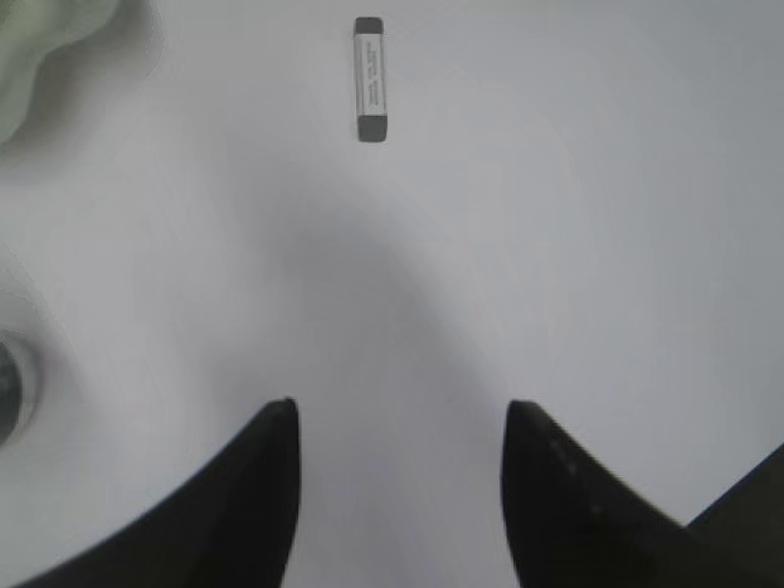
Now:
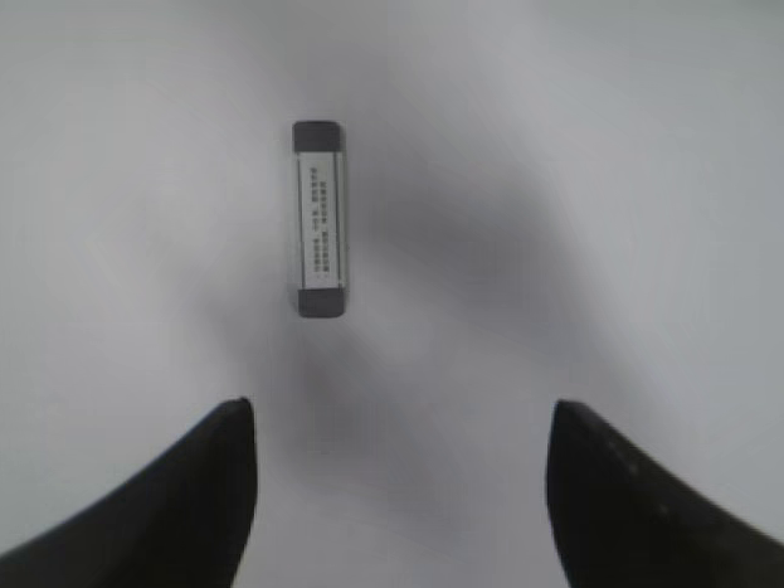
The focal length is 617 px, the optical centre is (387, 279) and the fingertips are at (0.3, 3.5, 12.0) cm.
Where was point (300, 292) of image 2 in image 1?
[360, 119]
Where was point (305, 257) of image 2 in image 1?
[364, 95]
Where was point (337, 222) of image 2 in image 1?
[383, 75]
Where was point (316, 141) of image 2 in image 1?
[370, 27]
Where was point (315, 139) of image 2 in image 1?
[369, 25]
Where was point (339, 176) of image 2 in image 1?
[383, 48]
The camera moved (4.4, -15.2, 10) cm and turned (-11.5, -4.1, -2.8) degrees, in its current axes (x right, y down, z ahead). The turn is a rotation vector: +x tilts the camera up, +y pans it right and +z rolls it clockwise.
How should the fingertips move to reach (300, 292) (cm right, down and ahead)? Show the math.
In image 1: (360, 119)
Lens distortion: small
With the camera's turn undone = (360, 119) rotated by (11.5, 4.1, 2.8) degrees = (416, -23)
Parallax in y = -23 - 292 = -315 px
Pixels from centre = -23 - 279 = -302 px
Depth = (focal length * move down - pixels from centre * move ahead) / parallax = (617 * (-15.2) - (-302) * 10) / (-315) = (-9378.4 - (-3020)) / (-315) = -6358.4 / (-315) = 20.2 cm
Right of the camera = (x - centre x) * depth / focal length = (300 - 387) * 20.2 / 617 = -2.8 cm
Down from the camera = (y - centre y) * depth / focal length = (292 - 279) * 20.2 / 617 = 0.4 cm
From the fingertips = (right, down, depth) - fingertips = (-2.8, 0.4, 20.2) - (0.3, 3.5, 12.0) = (-3.1, -3.1, 8.2) cm
Is that point where the fingertips would close? no
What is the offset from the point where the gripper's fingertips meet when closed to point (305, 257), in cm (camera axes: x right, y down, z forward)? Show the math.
In image 1: (364, 95)
Lens distortion: small
With the camera's turn undone = (364, 95) rotated by (11.5, 4.1, 2.8) degrees = (421, -51)
Parallax in y = -51 - 257 = -308 px
Pixels from centre = -51 - 279 = -330 px
Depth = (focal length * move down - pixels from centre * move ahead) / parallax = (617 * (-15.2) - (-330) * 10) / (-308) = (-9378.4 - (-3300)) / (-308) = -6078.4 / (-308) = 19.7 cm
Right of the camera = (x - centre x) * depth / focal length = (305 - 387) * 19.7 / 617 = -2.6 cm
Down from the camera = (y - centre y) * depth / focal length = (257 - 279) * 19.7 / 617 = -0.7 cm
From the fingertips = (right, down, depth) - fingertips = (-2.6, -0.7, 19.7) - (0.3, 3.5, 12.0) = (-2.9, -4.2, 7.7) cm
Is that point where the fingertips would close? no
